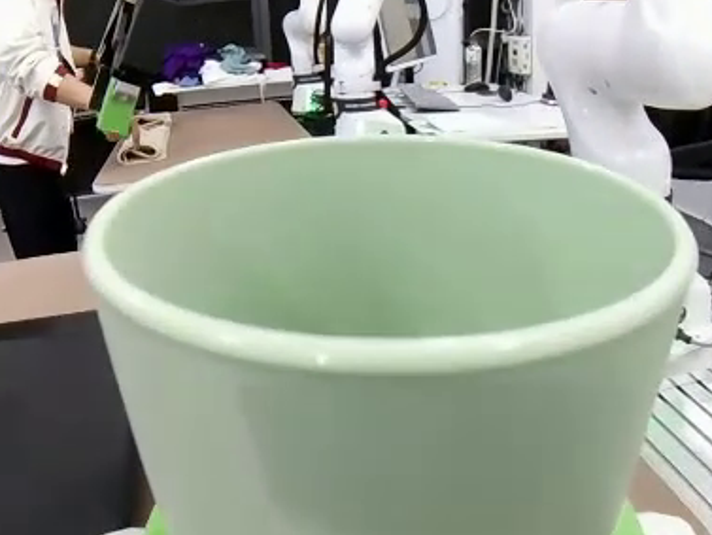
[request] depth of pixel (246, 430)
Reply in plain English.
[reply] Along the camera's viewing axis, pixel (246, 430) is 6.7 centimeters out.
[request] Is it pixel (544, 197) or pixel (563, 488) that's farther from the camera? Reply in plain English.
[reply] Of pixel (544, 197) and pixel (563, 488), the camera is farther from pixel (544, 197).
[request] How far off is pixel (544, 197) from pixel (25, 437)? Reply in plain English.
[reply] In the real scene, pixel (25, 437) and pixel (544, 197) are separated by 42.9 centimeters, point to point.
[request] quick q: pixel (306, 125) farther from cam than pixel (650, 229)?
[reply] yes
